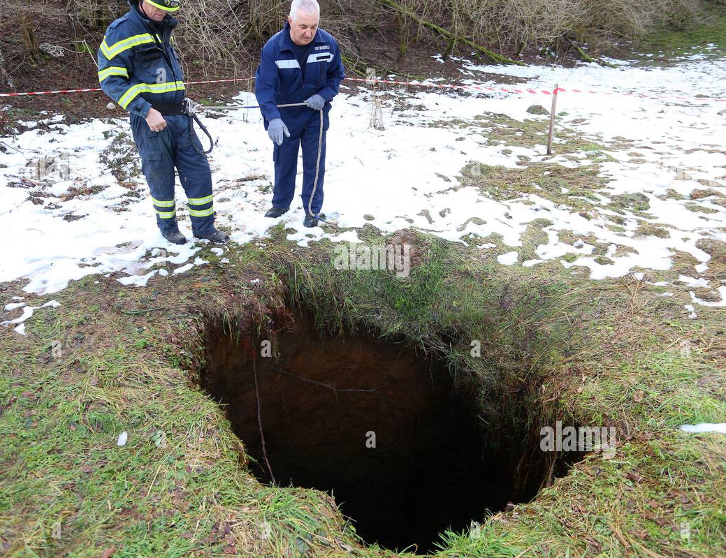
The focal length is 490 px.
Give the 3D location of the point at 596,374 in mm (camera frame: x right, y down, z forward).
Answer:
(1474, 606, 3023)

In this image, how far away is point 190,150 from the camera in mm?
3842

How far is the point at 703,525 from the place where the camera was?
2.11 m

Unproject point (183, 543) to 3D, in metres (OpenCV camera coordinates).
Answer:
(-0.78, 1.16, 2.10)

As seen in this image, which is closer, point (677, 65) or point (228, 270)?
point (228, 270)

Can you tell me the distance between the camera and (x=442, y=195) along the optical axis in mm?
5096

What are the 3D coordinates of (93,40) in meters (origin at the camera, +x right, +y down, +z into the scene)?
(-3.83, -3.39, 7.06)

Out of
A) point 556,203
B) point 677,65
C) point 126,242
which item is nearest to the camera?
point 126,242

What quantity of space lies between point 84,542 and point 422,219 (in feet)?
11.7

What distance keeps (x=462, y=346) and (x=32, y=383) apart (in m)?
2.91

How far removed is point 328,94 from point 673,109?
22.8 feet

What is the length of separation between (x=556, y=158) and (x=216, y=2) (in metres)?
5.11

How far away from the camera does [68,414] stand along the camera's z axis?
2.64 metres

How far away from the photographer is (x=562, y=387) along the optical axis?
3075mm

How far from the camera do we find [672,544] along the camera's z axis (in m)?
2.08

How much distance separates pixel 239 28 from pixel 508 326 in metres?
6.43

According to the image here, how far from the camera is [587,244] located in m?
4.26

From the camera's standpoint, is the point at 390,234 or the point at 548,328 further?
the point at 390,234

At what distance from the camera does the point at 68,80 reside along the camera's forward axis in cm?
674

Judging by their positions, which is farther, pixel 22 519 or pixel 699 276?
pixel 699 276

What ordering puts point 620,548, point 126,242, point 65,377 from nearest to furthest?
point 620,548 → point 65,377 → point 126,242

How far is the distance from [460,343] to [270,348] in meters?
1.53

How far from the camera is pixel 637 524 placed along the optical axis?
221 cm
